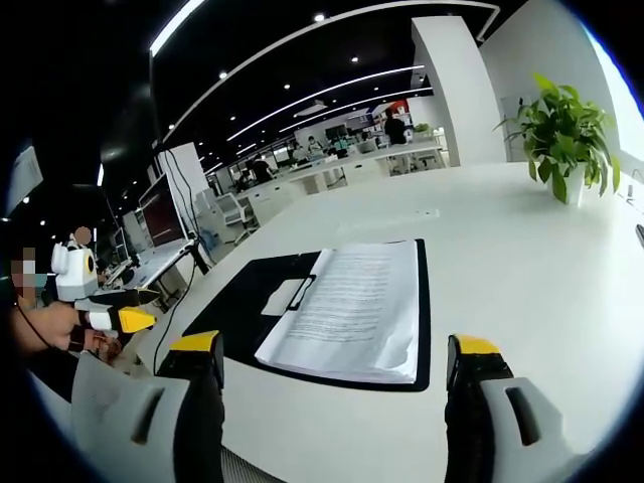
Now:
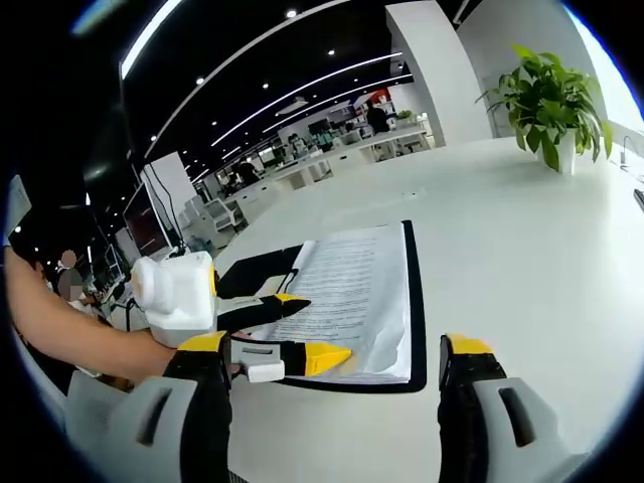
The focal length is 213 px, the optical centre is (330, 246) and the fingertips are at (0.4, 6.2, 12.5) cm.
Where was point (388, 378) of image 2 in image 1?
[397, 377]
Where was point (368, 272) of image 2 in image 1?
[383, 284]
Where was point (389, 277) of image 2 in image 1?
[402, 289]
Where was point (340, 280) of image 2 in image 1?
[357, 289]
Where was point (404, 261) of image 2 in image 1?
[415, 275]
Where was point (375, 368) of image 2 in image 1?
[386, 365]
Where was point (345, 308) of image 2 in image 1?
[361, 315]
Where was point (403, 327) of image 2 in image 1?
[412, 333]
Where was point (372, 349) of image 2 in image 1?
[384, 349]
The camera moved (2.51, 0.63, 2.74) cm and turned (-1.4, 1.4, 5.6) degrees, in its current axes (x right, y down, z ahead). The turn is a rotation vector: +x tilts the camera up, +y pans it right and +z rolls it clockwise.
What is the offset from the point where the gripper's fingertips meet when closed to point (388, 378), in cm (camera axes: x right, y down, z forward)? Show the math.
In image 1: (397, 377)
Lens distortion: too large to triangulate
Depth by eye ≈ 15.7 cm
Right of the camera ≈ 5.1 cm
Down from the camera ≈ 11.8 cm
Offset = (right, down, depth) − fingertips = (5.1, 11.8, 15.7) − (0.4, 6.2, 12.5) = (4.7, 5.6, 3.2) cm
If I closed now, would that point be between the fingertips? no
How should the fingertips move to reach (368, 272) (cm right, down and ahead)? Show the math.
In image 1: (383, 284)
Lens distortion: too large to triangulate
Depth by eye ≈ 30.1 cm
Right of the camera = (x − centre x) × depth ÷ focal length = (368 − 330) × 30.1 ÷ 213 = 5.4 cm
Down from the camera = (y − centre y) × depth ÷ focal length = (272 − 246) × 30.1 ÷ 213 = 3.7 cm
Offset = (right, down, depth) − fingertips = (5.4, 3.7, 30.1) − (0.4, 6.2, 12.5) = (5.0, -2.5, 17.6) cm
If I closed now, would that point be between the fingertips? no
